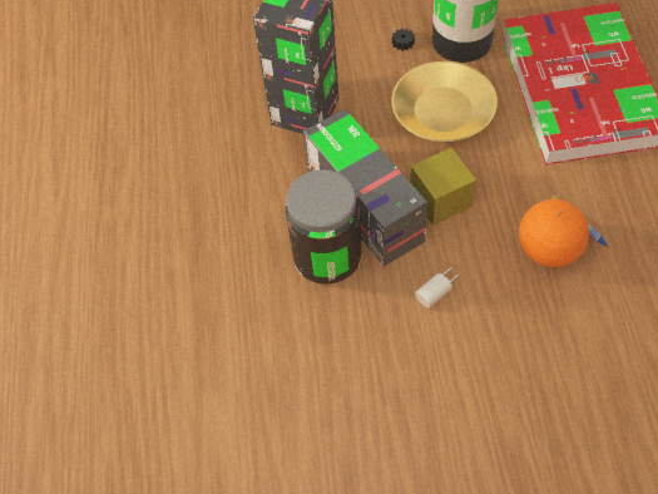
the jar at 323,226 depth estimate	100 cm.
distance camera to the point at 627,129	118 cm.
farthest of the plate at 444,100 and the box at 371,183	The plate.
